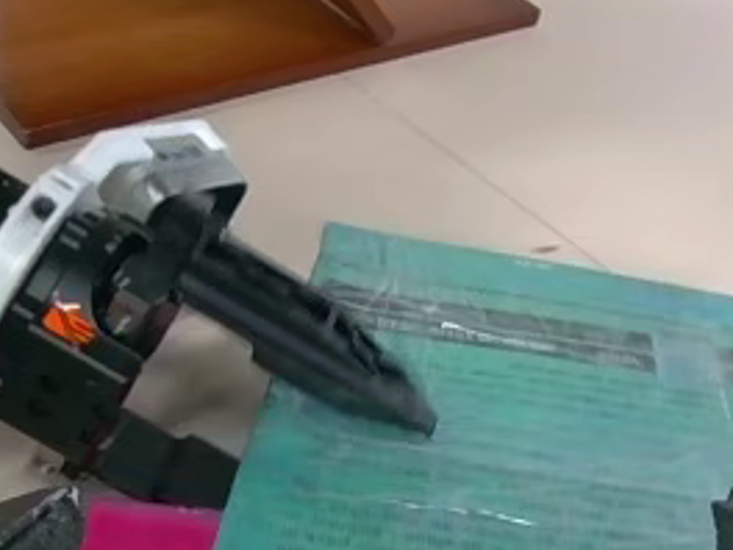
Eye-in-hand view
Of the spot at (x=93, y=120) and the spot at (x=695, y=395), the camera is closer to the spot at (x=695, y=395).
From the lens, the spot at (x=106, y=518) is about 0.266 m away.
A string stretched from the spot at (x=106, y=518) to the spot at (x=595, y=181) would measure 0.307 m.
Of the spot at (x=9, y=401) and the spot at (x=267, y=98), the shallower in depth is the spot at (x=9, y=401).
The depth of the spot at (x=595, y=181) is 0.504 m.
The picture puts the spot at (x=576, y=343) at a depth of 0.324 m.
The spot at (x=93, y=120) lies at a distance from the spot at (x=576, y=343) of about 0.226 m.
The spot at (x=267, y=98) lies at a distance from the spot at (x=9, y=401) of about 0.257 m.
